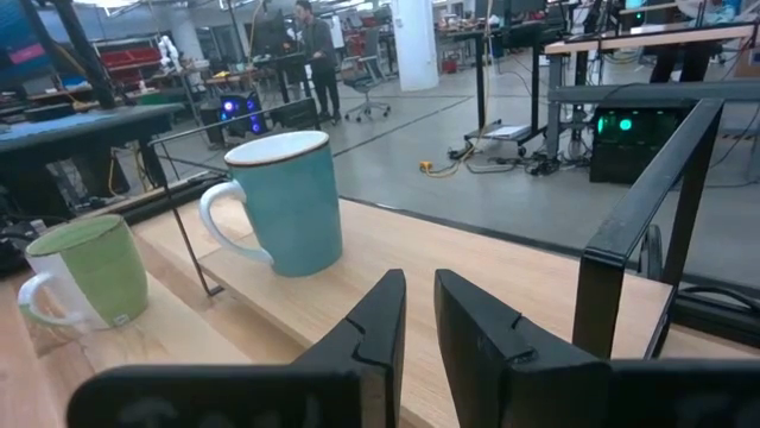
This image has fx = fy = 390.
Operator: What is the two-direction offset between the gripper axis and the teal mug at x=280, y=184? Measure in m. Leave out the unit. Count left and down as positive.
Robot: [0.099, 0.038]
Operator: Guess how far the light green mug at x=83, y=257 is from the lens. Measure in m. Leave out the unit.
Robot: 0.362
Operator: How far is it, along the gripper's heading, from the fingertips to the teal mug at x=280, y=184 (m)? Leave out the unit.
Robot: 0.229
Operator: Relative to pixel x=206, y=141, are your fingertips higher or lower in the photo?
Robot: lower
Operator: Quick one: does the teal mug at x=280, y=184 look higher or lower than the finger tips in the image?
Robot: higher
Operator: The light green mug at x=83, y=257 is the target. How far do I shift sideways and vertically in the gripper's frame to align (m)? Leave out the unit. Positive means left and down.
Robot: [0.292, 0.109]
